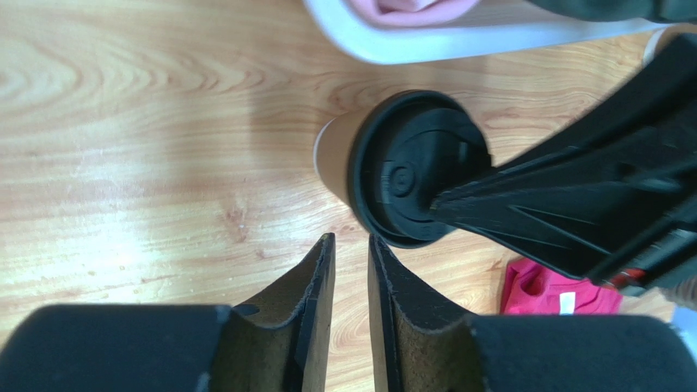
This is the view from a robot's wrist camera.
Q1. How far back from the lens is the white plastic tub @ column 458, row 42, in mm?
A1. 173 mm

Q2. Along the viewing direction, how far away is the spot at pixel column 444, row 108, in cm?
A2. 18.0 cm

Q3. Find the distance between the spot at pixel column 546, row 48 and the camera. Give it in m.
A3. 0.351 m

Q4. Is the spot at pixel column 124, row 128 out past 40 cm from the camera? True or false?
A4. False

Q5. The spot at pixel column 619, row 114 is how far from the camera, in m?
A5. 0.144 m

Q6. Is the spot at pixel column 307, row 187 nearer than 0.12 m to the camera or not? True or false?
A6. False

